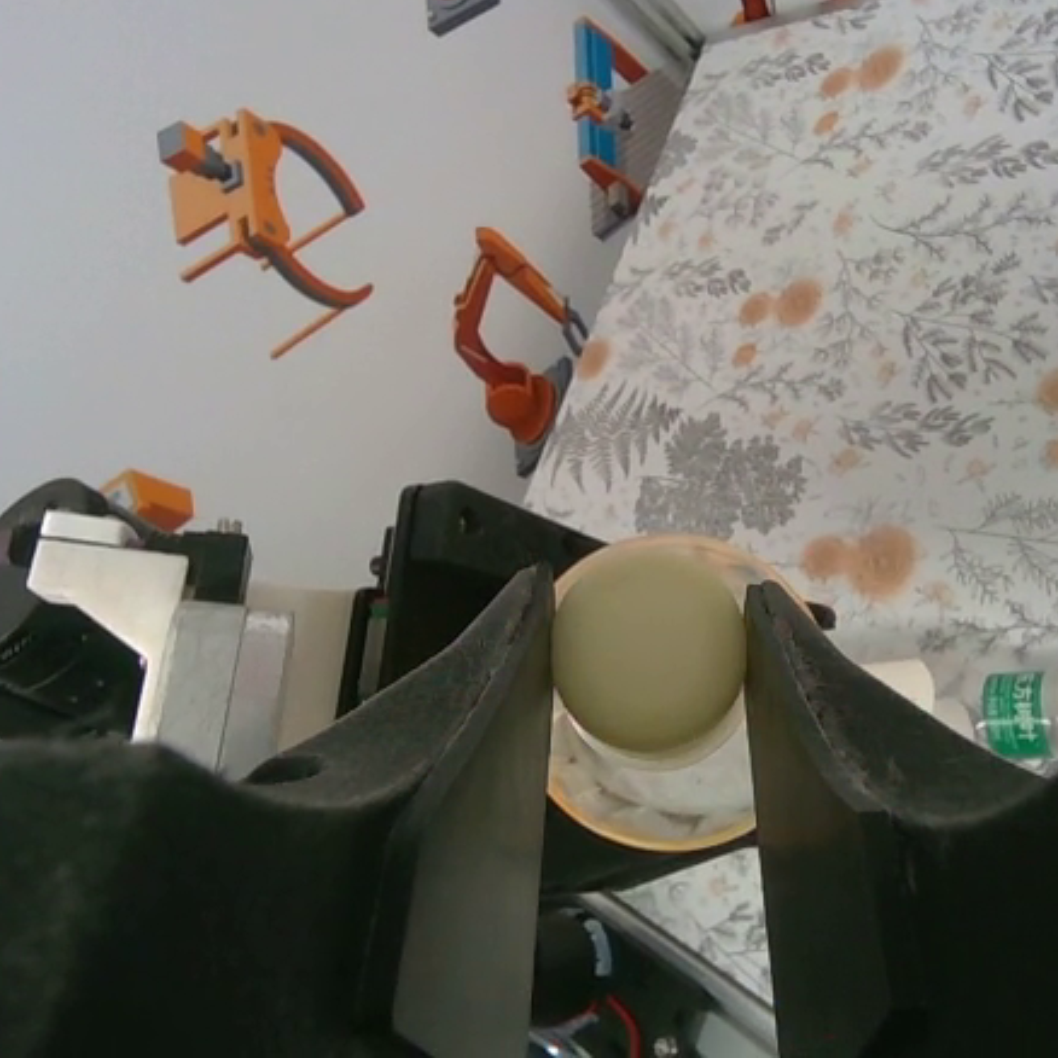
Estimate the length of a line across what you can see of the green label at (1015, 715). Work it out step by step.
Physical size ~ 2.6 cm
Edges: (985, 719), (1042, 713)
Apparent size = sqrt((1042 - 985)**2 + (719 - 713)**2) = 57 px
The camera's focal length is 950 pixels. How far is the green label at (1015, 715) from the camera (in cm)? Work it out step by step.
Depth = focal length * physical size / apparent size = 950 * 2.6 / 57 = 43.3 cm
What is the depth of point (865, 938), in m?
0.07
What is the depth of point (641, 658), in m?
0.14
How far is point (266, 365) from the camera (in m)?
0.73
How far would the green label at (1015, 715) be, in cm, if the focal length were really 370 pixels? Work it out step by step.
Depth = focal length * physical size / apparent size = 370 * 2.6 / 57 = 16.9 cm
